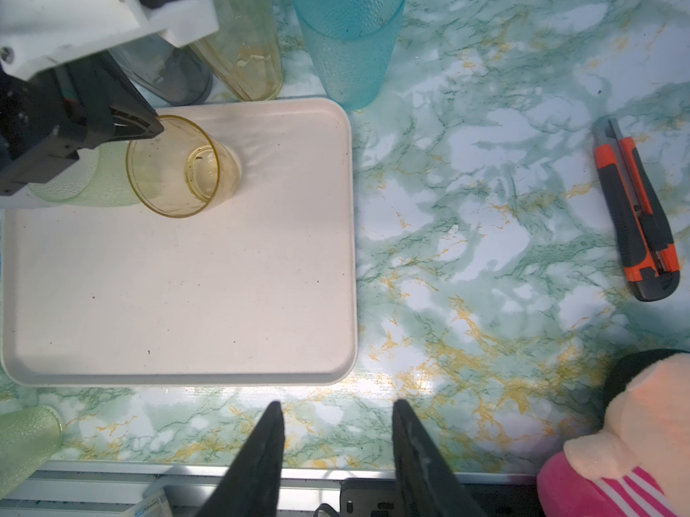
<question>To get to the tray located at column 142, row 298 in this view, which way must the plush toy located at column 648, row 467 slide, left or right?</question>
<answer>left</answer>
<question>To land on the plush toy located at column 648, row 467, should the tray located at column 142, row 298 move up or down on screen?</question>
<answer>down</answer>
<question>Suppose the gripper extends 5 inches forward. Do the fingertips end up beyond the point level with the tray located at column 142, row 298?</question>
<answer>no</answer>
